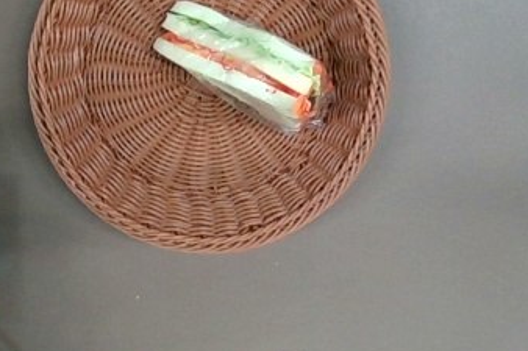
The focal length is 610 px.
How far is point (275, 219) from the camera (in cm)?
52.5
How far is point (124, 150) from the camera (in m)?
0.549
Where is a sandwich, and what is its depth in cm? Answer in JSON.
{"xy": [242, 64], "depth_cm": 44.6}
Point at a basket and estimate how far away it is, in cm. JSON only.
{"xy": [107, 148], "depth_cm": 54.6}
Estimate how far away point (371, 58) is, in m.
0.481
